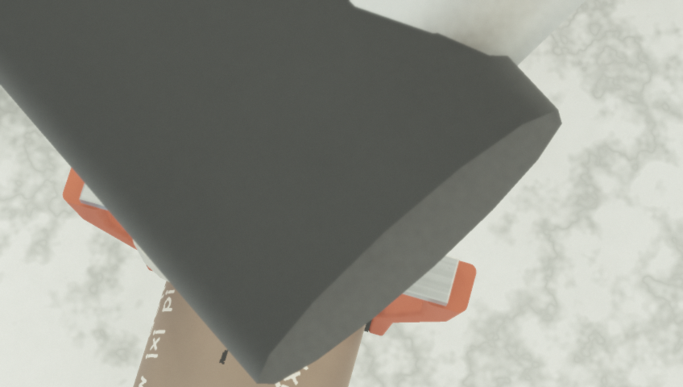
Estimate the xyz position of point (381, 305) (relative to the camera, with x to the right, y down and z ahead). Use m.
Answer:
(0.010, 0.029, 0.457)

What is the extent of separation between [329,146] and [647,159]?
0.493 meters

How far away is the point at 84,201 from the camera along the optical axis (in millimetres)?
566

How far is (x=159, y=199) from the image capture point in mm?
397

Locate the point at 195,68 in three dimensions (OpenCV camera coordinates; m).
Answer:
(-0.032, -0.027, 0.386)

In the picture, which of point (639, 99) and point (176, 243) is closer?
point (176, 243)

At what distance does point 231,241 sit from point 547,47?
1.631ft

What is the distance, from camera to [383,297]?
449 mm

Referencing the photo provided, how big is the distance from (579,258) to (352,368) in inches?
8.46

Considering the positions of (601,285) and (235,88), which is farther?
(601,285)

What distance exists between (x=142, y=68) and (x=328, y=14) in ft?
0.140

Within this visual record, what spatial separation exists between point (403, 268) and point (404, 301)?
0.175m

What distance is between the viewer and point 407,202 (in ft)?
1.231

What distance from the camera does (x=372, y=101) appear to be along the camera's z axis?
381mm

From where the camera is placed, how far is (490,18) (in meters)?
0.399

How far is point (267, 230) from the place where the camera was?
1.253 ft

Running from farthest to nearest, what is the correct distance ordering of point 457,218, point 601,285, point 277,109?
point 601,285, point 457,218, point 277,109

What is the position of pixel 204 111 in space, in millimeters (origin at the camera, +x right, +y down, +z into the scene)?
(-30, -18, 386)

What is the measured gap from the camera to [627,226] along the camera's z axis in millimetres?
840

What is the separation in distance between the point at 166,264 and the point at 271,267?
3.9cm

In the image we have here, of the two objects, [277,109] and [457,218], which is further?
[457,218]

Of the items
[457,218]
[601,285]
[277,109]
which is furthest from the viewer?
[601,285]

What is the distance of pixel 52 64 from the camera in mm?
403
